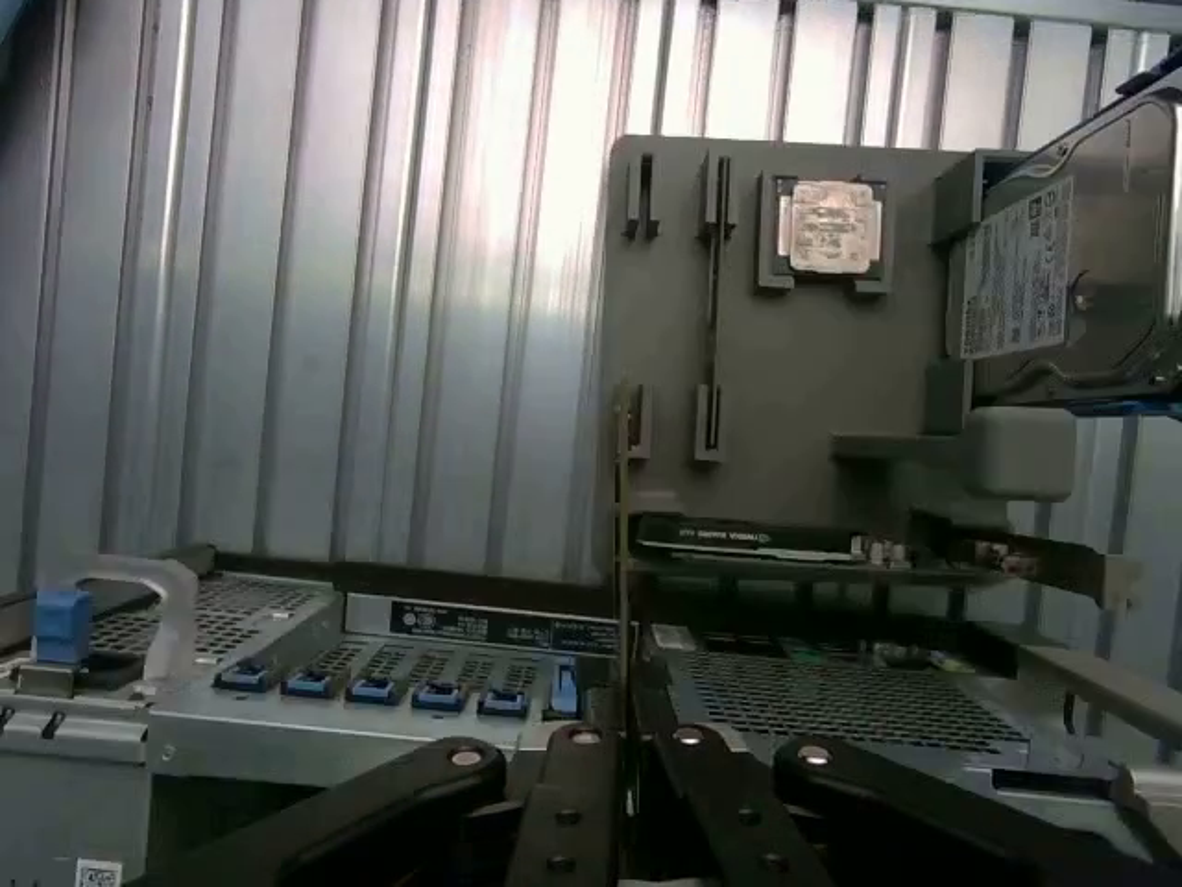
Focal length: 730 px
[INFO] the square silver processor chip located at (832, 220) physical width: 4.8 cm
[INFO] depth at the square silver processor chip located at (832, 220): 34.4 cm
